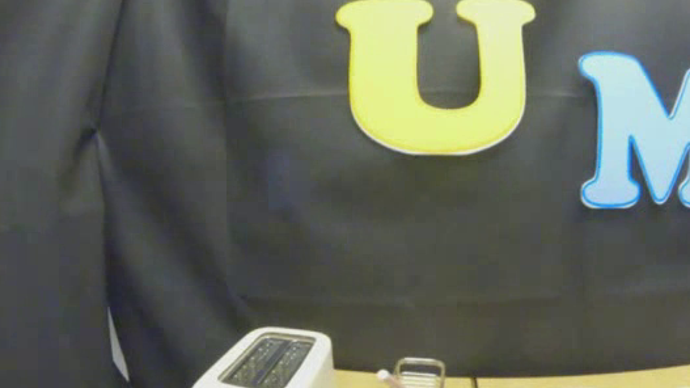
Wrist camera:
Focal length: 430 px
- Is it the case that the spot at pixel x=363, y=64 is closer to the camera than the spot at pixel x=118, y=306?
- yes
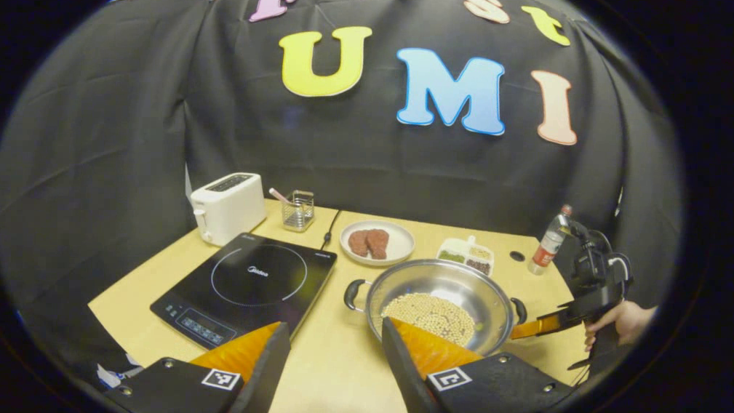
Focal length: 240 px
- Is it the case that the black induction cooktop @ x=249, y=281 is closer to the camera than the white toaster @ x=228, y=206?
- yes
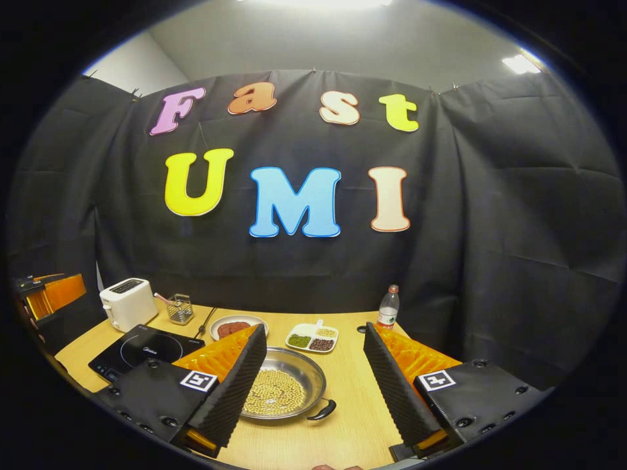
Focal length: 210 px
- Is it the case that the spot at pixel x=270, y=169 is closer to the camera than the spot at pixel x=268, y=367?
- no
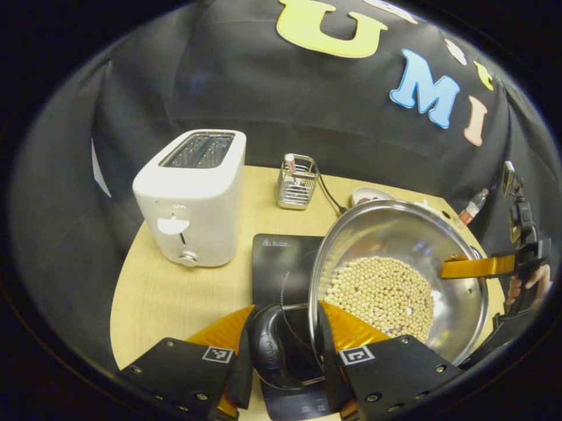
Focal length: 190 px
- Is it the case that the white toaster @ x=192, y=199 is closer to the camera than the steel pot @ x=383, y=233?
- yes
